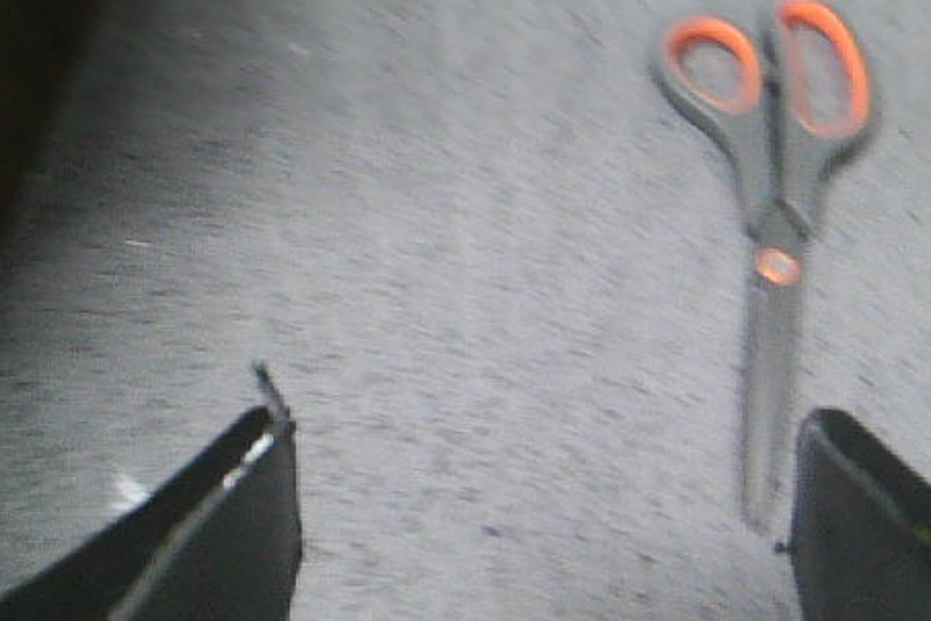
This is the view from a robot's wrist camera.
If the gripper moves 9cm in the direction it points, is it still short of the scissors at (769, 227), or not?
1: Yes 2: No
1
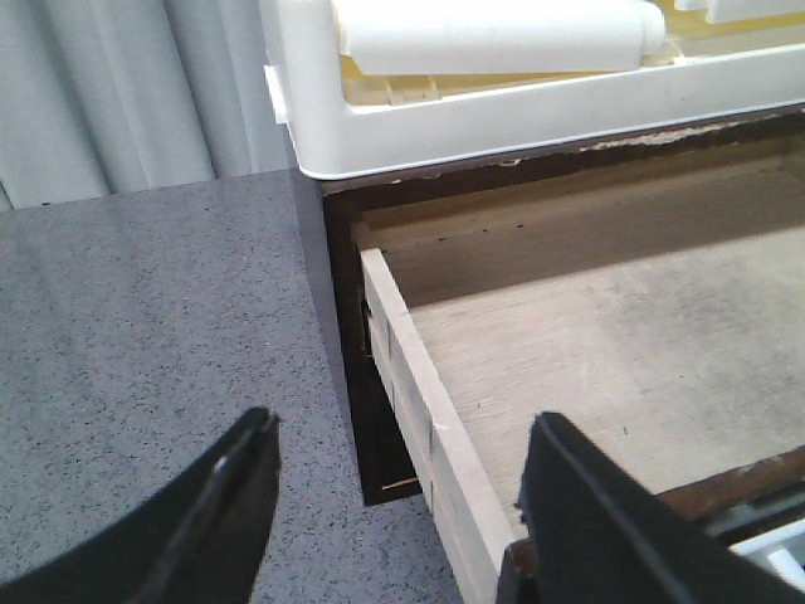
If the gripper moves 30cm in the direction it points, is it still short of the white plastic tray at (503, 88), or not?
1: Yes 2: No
2
